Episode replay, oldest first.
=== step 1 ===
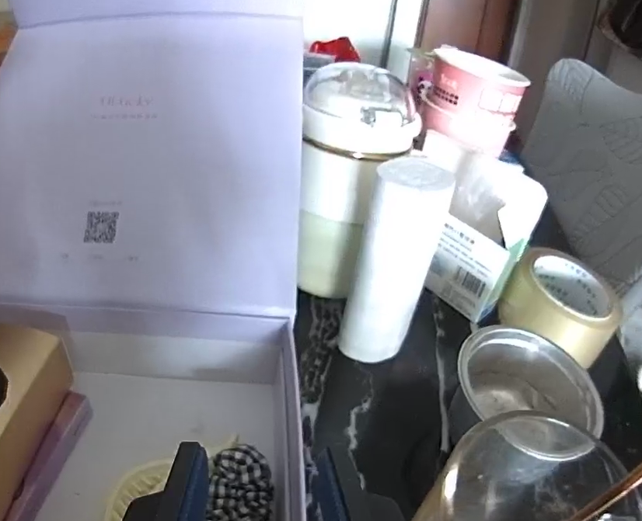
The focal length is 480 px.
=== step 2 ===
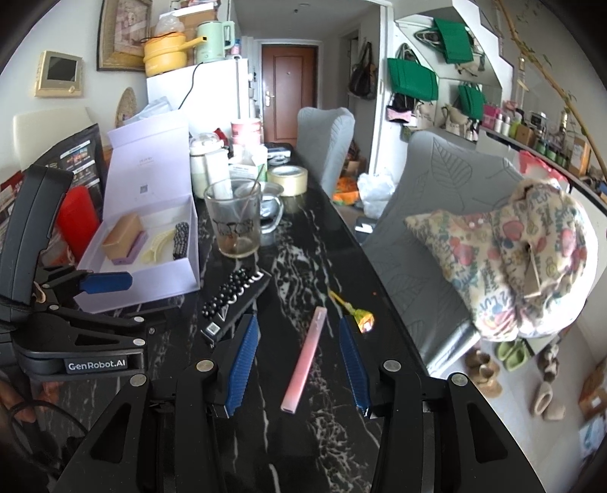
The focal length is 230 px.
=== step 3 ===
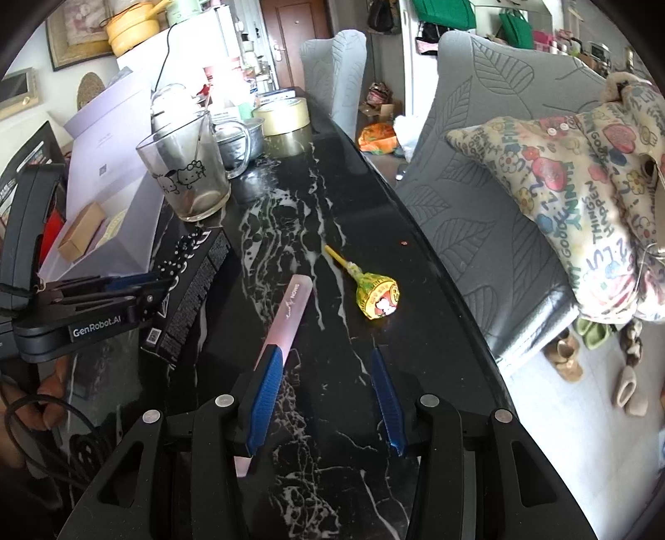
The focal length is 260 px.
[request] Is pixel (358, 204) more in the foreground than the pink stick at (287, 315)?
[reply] Nope
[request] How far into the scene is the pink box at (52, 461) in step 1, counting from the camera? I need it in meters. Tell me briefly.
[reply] Roughly 0.200 m from the viewpoint.
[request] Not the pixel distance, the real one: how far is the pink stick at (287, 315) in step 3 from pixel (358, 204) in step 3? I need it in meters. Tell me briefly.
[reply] approx 0.137 m
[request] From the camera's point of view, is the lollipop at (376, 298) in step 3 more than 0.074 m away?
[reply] Yep
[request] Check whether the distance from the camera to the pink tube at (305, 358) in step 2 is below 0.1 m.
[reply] Nope
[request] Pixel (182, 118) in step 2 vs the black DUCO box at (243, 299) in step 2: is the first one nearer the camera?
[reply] Nope
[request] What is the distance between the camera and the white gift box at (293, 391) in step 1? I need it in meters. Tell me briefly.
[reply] It's about 0.220 m away.
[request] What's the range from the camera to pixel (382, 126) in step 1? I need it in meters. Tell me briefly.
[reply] About 0.279 m from the camera.
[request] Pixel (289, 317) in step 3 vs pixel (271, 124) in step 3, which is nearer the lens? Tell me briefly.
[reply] Pixel (289, 317) in step 3 is nearer.
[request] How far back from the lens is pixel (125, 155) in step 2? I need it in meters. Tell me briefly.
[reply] Pixel (125, 155) in step 2 sits about 0.426 m away.
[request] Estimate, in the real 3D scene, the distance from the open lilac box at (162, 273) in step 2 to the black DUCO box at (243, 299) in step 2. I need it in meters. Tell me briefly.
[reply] Just about 0.120 m.
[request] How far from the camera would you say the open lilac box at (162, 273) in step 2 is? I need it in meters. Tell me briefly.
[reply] Roughly 0.279 m from the viewpoint.
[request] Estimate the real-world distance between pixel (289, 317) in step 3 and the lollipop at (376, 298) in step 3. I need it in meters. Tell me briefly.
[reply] Estimated: 0.054 m.
